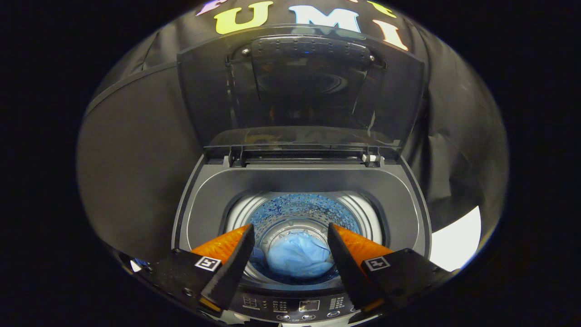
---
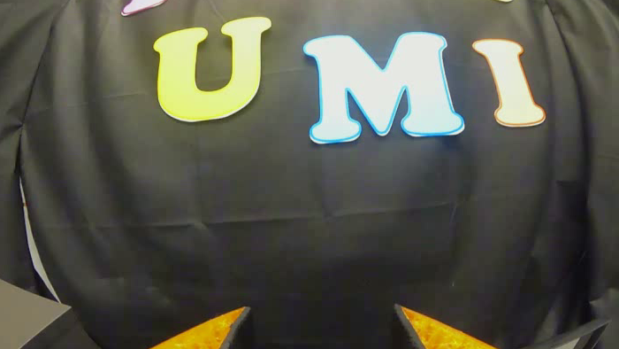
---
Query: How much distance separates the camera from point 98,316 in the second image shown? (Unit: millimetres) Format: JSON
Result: {"estimate_mm": 597}
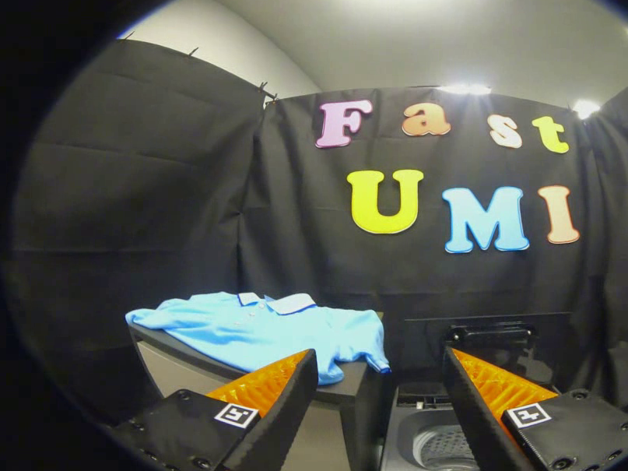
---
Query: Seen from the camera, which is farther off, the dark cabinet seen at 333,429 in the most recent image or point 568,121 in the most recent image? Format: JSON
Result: {"estimate": "point 568,121 in the most recent image"}
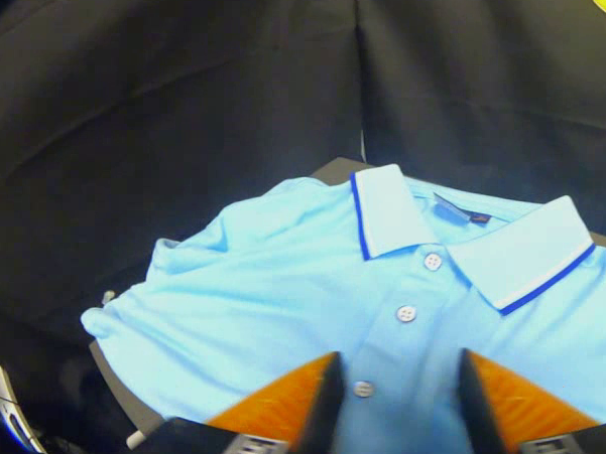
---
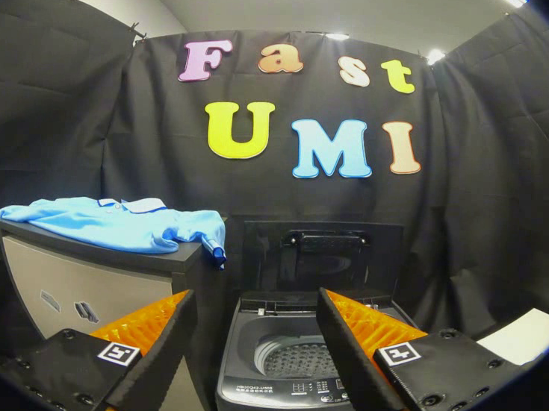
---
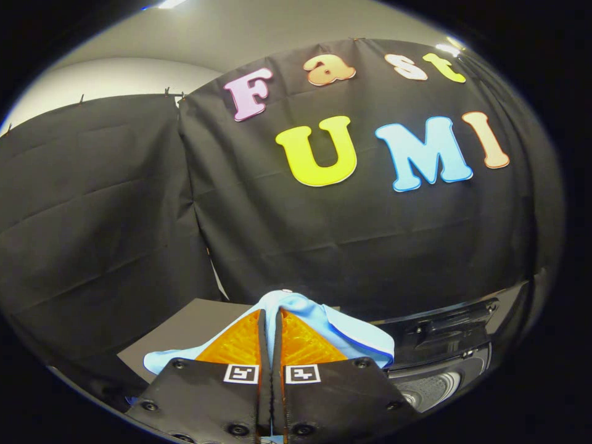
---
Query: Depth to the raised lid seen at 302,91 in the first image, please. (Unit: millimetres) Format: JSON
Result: {"estimate_mm": 171}
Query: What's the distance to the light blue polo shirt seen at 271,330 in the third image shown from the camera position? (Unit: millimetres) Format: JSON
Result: {"estimate_mm": 337}
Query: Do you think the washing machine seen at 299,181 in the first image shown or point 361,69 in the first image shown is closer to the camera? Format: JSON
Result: {"estimate": "point 361,69 in the first image shown"}
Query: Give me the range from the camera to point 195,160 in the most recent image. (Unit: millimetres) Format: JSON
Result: {"estimate_mm": 836}
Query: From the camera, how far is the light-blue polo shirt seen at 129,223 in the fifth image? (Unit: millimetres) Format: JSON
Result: {"estimate_mm": 309}
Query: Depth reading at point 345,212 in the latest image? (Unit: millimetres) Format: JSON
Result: {"estimate_mm": 789}
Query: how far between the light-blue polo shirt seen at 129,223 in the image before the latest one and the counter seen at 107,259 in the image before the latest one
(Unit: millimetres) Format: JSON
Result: {"estimate_mm": 87}
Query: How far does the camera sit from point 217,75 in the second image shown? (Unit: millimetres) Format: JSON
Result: {"estimate_mm": 655}
